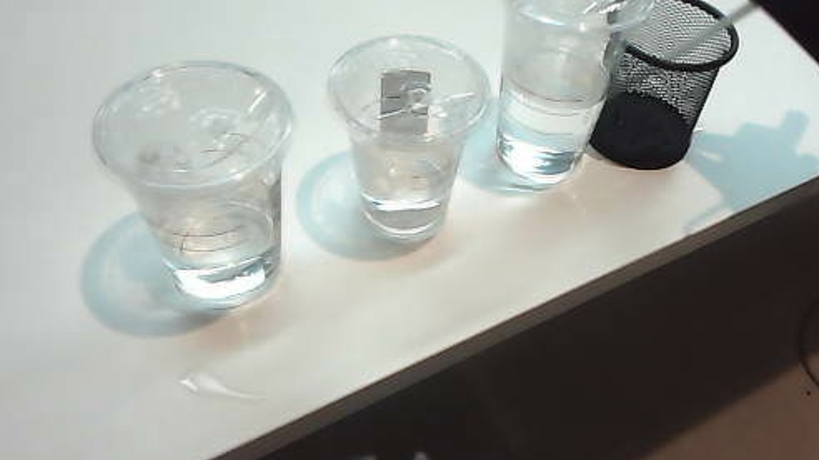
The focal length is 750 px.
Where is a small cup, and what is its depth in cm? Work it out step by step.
Location: (410, 94)
Opposite edges: (363, 210), (426, 38)
Span in the image = √((426 − 363)² + (210 − 38)²) = 183 px
Physical span ≈ 11.9 cm
Distance = focal length × physical span / span in the image = 750 × 11.9 / 183 = 48.8 cm
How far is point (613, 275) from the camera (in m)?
0.51
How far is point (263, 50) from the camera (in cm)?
62.6
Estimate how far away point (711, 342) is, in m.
1.33
